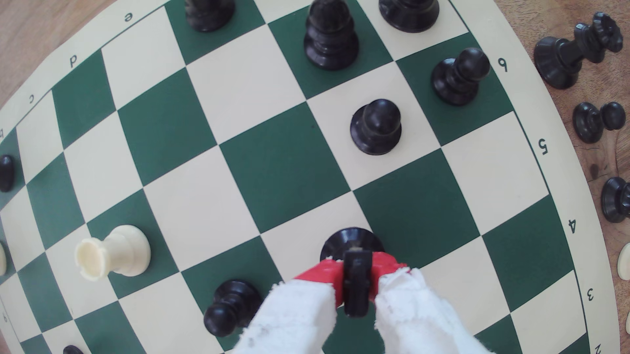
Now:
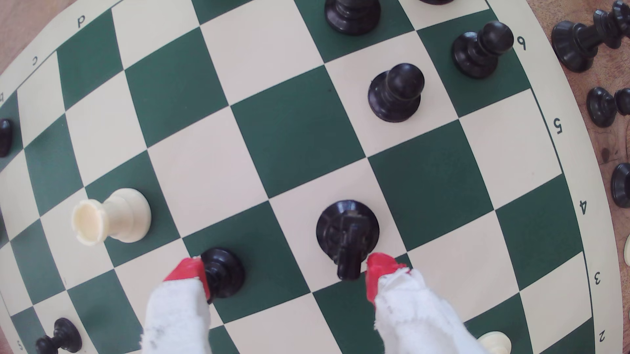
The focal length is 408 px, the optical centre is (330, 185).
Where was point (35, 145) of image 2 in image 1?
[37, 181]
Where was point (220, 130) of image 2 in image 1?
[210, 168]
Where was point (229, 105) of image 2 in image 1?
[218, 144]
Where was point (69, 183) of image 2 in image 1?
[71, 218]
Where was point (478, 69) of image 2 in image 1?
[458, 96]
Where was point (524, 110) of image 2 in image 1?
[507, 134]
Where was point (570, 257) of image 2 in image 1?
[561, 276]
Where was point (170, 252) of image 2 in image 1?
[171, 284]
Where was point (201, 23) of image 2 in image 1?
[187, 63]
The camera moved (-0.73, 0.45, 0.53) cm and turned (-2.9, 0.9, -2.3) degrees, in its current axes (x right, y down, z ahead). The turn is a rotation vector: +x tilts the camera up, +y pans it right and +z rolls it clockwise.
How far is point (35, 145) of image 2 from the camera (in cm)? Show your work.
In image 1: (37, 181)
Lens distortion: too large to triangulate
Estimated depth ≈ 14.1 cm
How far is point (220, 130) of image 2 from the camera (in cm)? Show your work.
In image 1: (210, 168)
Lens distortion: small
Corrected for the turn = (210, 168) rotated by (2.9, -0.9, 2.3) degrees = (204, 142)
Disparity in x = 204 - 220 = -16 px
Pixels from centre = 204 - 330 = -126 px
Depth = (focal length · move right - pixels from centre · move ahead) / disparity = (408 · (-0.73) - (-126) · 0.53) / (-16) = (-297.84 - (-66.78)) / (-16) = -231.06 / (-16) = 14.4 cm
